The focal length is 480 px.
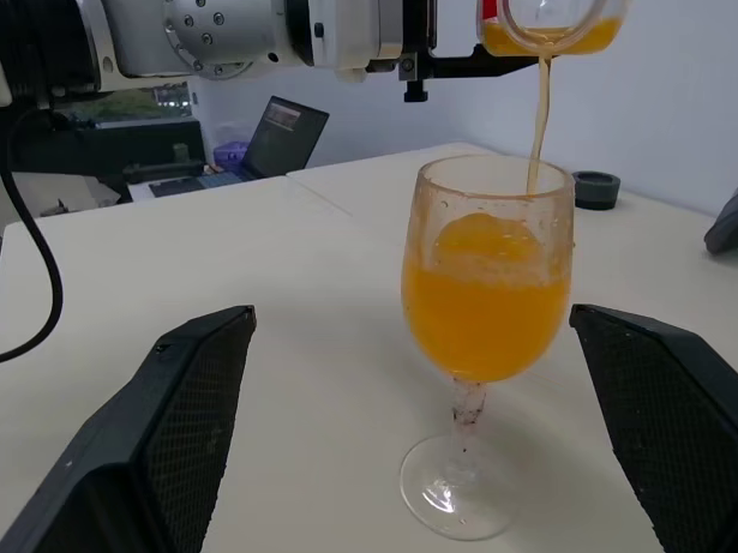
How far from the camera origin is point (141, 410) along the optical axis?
62 mm

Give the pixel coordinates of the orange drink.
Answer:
[539, 110]

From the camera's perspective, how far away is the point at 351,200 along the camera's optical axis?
658mm

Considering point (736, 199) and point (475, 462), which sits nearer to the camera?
point (475, 462)

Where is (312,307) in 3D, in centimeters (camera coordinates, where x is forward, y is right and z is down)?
(40.9, -4.8, 2.7)

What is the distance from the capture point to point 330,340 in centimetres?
36.9

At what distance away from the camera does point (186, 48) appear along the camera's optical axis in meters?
0.24

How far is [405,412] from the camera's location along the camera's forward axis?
30.2 cm

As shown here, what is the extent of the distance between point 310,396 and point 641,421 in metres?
0.26

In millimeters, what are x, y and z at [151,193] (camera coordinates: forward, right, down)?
(1026, -472, -181)

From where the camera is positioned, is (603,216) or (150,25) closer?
(150,25)

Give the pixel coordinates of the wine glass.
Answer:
(486, 335)

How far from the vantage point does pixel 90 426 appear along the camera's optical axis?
0.197 ft

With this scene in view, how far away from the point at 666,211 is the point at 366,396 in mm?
508

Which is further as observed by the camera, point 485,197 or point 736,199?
point 736,199

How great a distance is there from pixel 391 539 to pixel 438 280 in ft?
0.44

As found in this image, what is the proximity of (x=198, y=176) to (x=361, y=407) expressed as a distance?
100.4 cm

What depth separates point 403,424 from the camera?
29.2 cm

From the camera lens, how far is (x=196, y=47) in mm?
240
